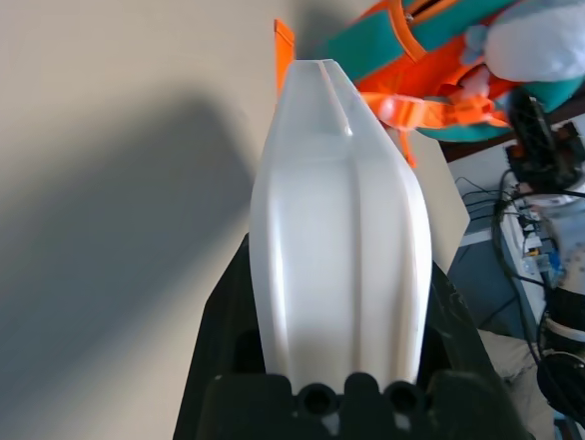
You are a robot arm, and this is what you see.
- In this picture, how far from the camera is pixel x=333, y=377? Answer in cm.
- Maybe 7.3 centimetres.
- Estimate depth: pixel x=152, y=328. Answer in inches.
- Around 7.9 inches.
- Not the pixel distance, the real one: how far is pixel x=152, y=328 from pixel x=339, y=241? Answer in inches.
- It comes to 6.3 inches.
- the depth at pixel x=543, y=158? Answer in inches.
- Its depth is about 15.6 inches.
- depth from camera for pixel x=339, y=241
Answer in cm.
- Around 7.2 centimetres.
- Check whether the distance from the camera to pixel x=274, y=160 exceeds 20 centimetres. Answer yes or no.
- No
